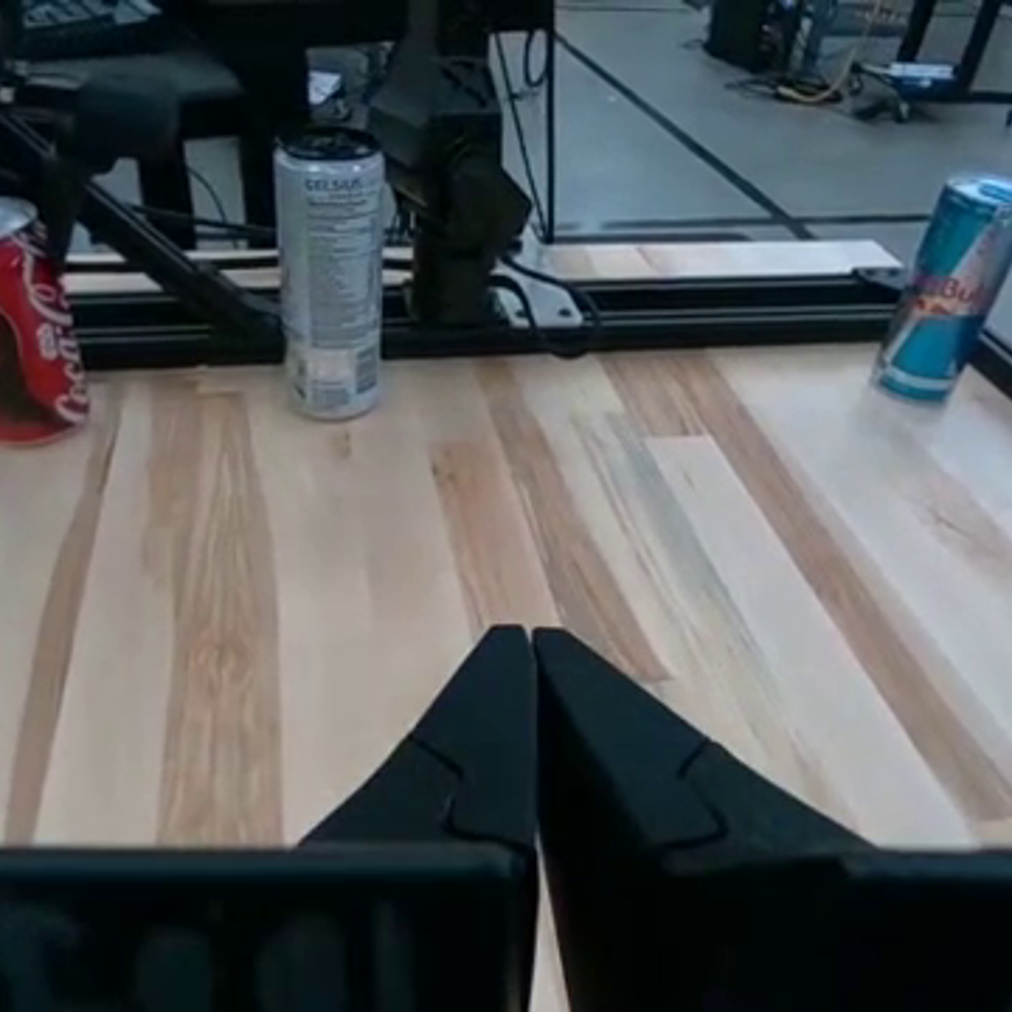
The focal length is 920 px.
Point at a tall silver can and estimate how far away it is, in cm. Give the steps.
Position in the image: (333, 276)
Edge pixels: (330, 129), (343, 416)
Span in pixels = √((343 − 330)² + (416 − 129)²) = 287 px
True span ≈ 15.7 cm
Distance from the camera = focal length × true span / span in pixels = 920 × 15.7 / 287 = 50.3 cm
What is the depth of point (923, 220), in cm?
319.9
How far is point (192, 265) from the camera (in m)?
0.561
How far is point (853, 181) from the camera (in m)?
3.475
